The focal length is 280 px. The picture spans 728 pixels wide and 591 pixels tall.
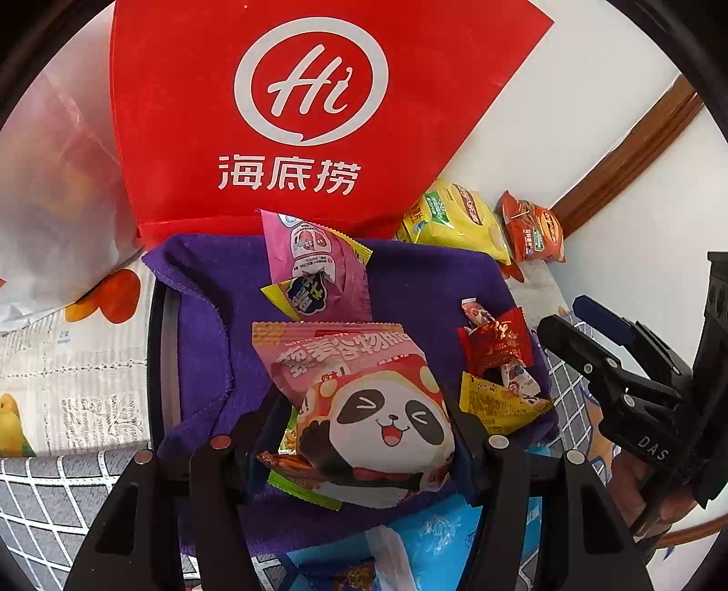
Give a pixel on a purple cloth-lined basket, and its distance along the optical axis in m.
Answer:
(205,318), 0.173 m

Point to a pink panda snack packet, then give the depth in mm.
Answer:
(382, 428), 72 mm

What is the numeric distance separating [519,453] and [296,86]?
0.184 metres

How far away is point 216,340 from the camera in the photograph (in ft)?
0.571

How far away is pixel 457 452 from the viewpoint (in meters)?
0.074

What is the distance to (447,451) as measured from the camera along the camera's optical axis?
0.237 feet

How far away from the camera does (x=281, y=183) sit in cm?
16.7

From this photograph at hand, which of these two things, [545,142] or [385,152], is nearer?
[385,152]

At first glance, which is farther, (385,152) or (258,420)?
(385,152)

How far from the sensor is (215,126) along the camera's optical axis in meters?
0.113

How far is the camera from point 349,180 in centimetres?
17.9

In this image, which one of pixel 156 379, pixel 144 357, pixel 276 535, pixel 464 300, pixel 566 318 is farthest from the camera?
pixel 566 318

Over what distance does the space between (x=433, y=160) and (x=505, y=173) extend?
275 millimetres

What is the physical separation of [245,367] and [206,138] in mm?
149

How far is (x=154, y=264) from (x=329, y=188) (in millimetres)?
132

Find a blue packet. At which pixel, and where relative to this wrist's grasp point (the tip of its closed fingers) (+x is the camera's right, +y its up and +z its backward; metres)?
(437, 541), offset (0.046, -0.094, 0.015)

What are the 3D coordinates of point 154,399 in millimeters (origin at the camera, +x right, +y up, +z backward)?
(-119, -49, -127)

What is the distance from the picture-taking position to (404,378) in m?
0.087

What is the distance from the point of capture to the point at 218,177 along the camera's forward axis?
0.476ft

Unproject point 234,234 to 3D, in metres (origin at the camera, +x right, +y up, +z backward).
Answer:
(-0.093, 0.061, -0.189)
